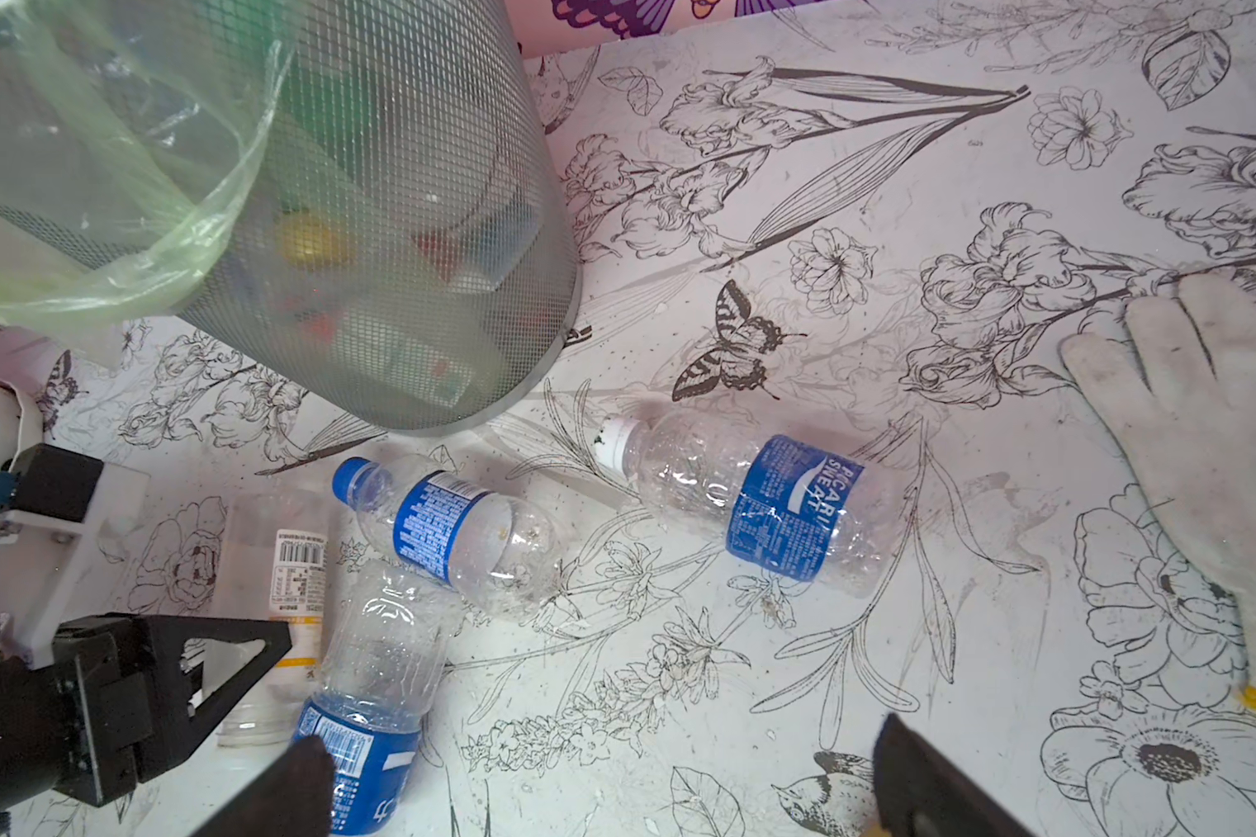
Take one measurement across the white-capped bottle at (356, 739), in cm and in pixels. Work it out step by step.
True size ≈ 6.2 cm
Edge pixels: (299, 718), (414, 760)
Size in pixels = √((414 − 299)² + (760 − 718)²) = 122 px
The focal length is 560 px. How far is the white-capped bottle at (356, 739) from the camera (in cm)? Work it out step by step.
Distance from the camera = focal length × true size / size in pixels = 560 × 6.2 / 122 = 28.5 cm
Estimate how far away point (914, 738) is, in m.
0.088
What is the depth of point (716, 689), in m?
0.303
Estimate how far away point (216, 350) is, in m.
0.479
